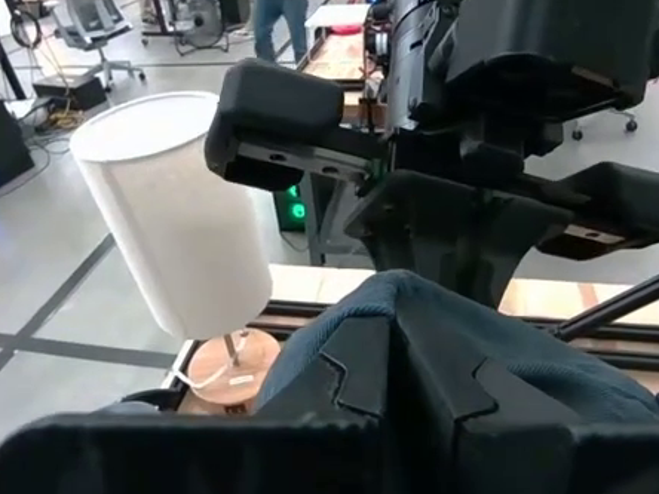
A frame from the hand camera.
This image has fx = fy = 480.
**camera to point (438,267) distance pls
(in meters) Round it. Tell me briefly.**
I'd say 0.2 m.

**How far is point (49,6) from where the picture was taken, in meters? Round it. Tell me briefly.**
Depth: 3.9 m.

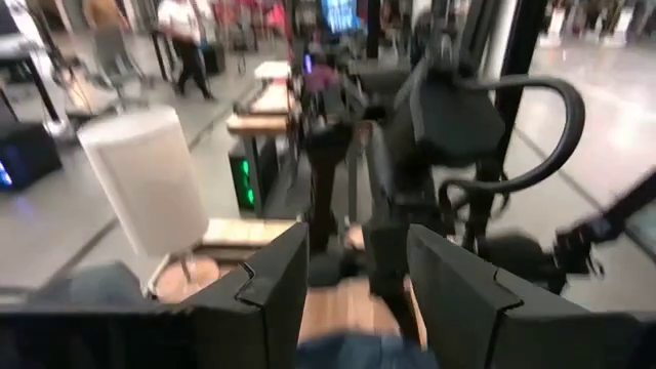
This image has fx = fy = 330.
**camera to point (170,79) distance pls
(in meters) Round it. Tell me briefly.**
I'd say 5.0 m.

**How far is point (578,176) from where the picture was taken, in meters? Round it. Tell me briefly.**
Depth: 2.8 m.

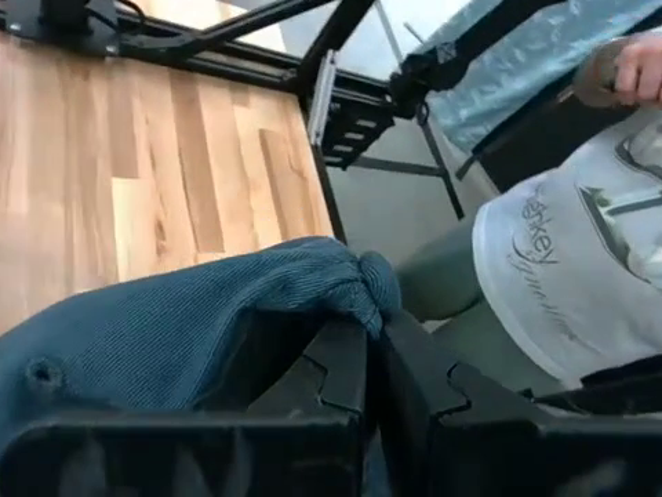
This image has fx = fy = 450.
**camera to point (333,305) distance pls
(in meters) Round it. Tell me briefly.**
I'd say 0.1 m.

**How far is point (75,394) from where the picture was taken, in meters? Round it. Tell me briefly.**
Depth: 0.1 m.

